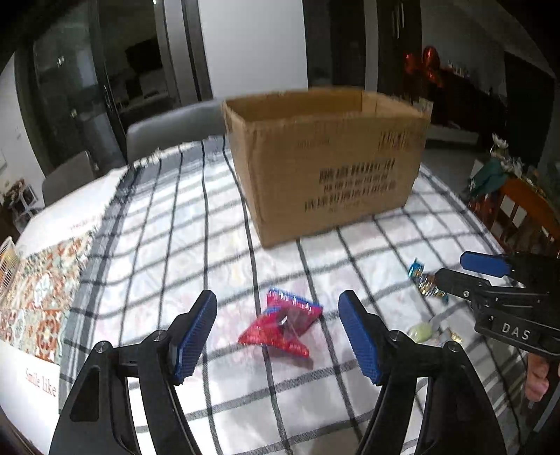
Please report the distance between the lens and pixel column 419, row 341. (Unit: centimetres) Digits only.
16.0

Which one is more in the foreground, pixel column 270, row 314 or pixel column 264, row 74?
pixel column 270, row 314

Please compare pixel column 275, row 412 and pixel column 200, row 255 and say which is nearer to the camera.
pixel column 275, row 412

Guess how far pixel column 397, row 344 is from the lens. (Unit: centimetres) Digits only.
6.6

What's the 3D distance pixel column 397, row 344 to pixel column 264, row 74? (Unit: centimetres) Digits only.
140.5

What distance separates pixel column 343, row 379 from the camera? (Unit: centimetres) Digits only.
15.5

